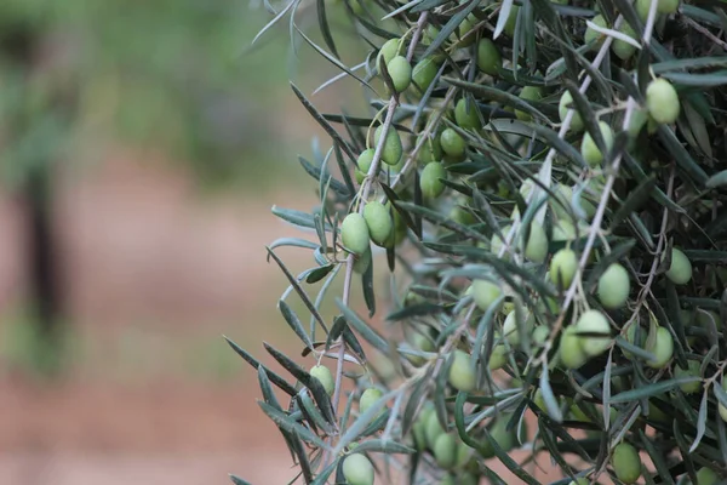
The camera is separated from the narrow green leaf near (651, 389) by 67.9 centimetres.
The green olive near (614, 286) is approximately 1.4 centimetres in width.
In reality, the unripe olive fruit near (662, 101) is 1.5 centimetres wide.
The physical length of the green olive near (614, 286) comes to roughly 2.1 centimetres.
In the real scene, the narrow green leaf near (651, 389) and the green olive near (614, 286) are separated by 9.5 centimetres, point to point.
